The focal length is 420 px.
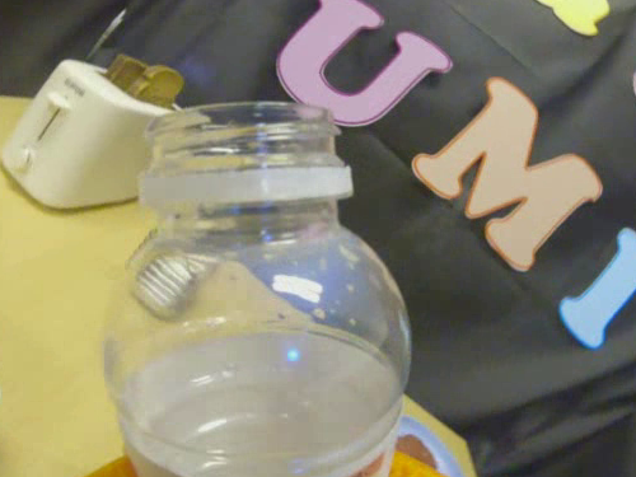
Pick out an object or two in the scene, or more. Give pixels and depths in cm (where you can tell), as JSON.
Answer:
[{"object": "white toaster", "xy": [79, 135], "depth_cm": 35.7}, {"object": "clear plastic bottle", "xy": [257, 358]}]

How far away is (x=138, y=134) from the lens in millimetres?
421

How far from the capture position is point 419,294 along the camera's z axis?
0.803m

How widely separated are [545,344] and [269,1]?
3.355 ft

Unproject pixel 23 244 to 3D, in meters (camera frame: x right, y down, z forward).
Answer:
(-0.269, -0.001, 0.316)

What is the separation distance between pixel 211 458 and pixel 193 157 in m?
0.065

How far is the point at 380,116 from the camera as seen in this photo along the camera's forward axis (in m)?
0.777

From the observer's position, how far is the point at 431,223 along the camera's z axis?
78.7cm

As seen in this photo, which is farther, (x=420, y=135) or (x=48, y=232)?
(x=420, y=135)

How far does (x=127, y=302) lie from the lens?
77 mm

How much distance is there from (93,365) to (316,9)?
855 mm

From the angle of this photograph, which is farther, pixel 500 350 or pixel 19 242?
pixel 500 350

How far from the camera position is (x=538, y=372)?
78.1 centimetres

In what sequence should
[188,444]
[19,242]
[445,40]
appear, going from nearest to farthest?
[188,444], [19,242], [445,40]

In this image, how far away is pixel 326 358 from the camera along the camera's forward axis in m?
0.072

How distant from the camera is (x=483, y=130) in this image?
75.8cm

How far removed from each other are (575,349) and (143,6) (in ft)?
4.349

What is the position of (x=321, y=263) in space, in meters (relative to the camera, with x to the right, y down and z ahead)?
(0.001, 0.005, 0.078)
